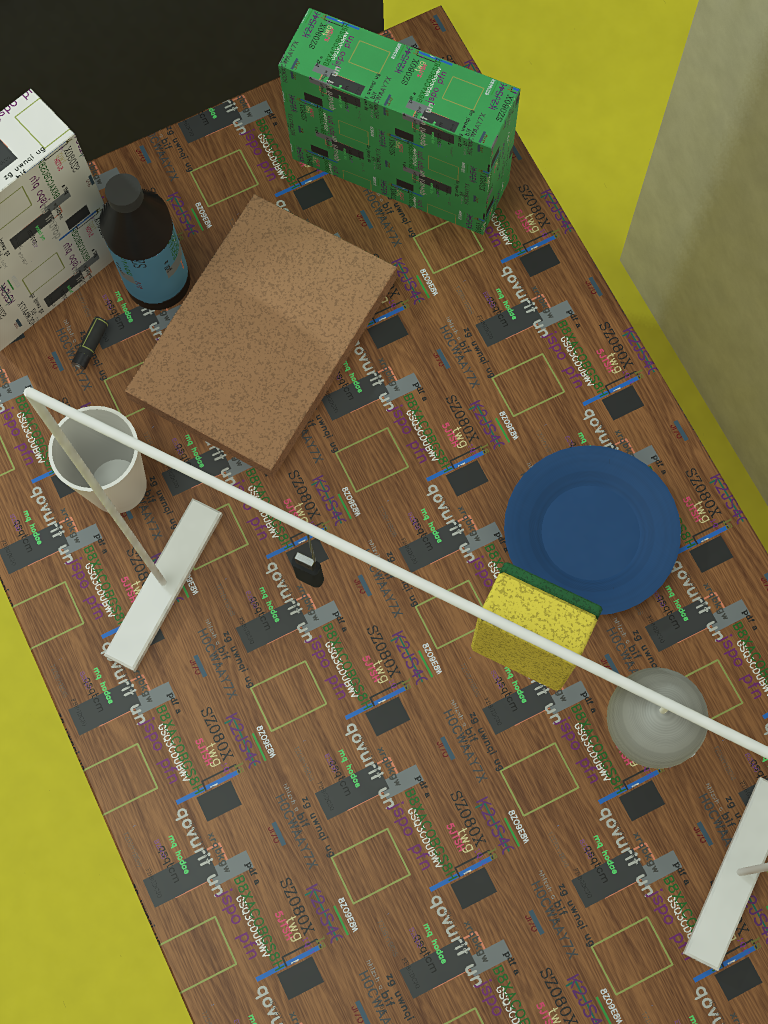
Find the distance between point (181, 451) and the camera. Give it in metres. Approx. 1.33 m
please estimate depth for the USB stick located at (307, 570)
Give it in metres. Approx. 0.89 m
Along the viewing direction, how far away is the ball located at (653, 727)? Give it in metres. Approx. 0.80 m
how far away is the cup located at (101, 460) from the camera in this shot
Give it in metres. Approx. 1.32 m
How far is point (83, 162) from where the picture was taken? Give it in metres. Approx. 1.23 m
